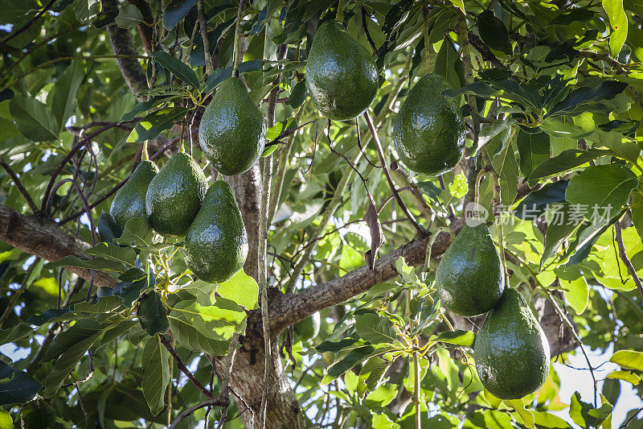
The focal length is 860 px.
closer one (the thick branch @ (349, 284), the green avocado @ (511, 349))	green avocado
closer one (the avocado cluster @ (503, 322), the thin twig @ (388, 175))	avocado cluster
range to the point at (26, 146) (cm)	152.9
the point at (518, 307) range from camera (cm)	92.6
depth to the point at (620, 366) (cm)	130.3
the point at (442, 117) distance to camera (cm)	91.2
